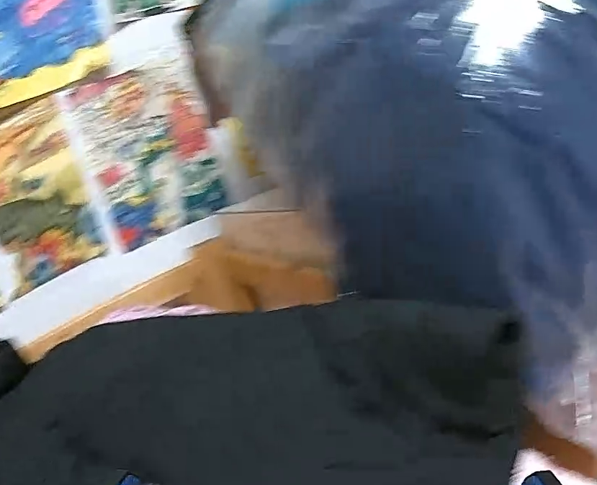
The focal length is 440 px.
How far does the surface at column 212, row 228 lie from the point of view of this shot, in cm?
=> 92.9 centimeters.
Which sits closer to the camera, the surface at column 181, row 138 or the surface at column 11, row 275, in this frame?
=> The surface at column 11, row 275.
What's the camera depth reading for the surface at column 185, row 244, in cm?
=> 90.5 centimeters.
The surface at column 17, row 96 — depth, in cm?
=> 73.9 centimeters.
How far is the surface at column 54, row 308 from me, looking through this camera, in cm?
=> 79.0 centimeters.
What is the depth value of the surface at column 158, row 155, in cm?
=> 87.4 centimeters.
